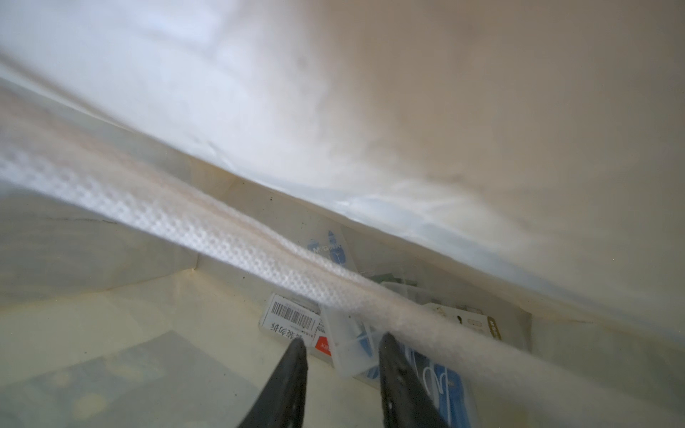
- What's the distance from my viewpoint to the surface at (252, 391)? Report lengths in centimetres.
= 17.8
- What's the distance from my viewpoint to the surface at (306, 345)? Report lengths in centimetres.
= 20.6
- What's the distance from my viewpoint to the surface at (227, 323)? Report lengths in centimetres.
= 22.2
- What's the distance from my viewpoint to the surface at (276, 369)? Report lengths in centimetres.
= 7.6
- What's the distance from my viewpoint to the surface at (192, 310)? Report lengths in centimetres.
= 22.0
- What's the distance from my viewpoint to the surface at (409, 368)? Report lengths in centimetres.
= 7.4
